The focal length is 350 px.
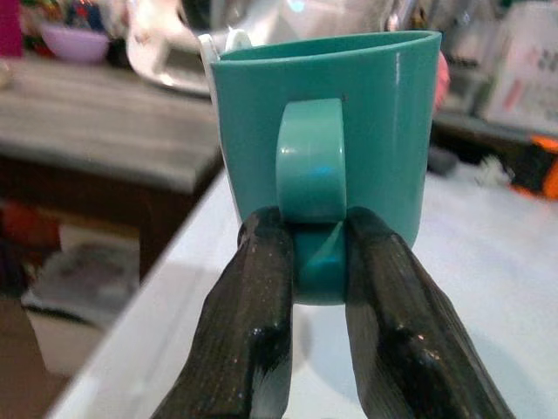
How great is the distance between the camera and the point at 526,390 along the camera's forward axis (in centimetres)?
20.8

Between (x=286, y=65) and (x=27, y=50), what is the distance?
1043 mm

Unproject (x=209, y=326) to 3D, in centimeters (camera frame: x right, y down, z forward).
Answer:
(-1.2, 2.1, 6.1)

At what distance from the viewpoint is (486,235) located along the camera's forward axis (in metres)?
0.411

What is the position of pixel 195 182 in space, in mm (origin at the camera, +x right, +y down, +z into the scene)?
(-93, -25, 393)

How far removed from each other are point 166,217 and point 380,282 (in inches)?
14.36

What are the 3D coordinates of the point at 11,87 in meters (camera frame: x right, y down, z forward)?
(-0.427, -0.187, 0.558)

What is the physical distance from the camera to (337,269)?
8.6 centimetres

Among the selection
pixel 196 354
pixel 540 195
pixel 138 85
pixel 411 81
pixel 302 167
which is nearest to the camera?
pixel 196 354

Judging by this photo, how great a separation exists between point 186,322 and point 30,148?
303 millimetres

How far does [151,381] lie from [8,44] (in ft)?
2.965

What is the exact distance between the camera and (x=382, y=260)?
0.070 m

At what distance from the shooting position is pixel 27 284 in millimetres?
1079

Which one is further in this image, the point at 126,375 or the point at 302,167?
the point at 126,375

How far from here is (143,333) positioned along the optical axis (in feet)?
0.618

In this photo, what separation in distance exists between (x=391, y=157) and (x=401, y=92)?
0.020 meters

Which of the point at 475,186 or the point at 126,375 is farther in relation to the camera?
the point at 475,186

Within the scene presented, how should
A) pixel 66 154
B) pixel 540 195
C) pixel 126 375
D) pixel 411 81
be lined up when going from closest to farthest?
pixel 411 81, pixel 126 375, pixel 66 154, pixel 540 195

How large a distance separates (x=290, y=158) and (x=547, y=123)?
0.746m

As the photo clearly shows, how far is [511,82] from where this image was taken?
0.611 meters

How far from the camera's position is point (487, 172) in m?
0.557

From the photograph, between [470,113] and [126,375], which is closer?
[126,375]

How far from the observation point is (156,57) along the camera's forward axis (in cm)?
72.9
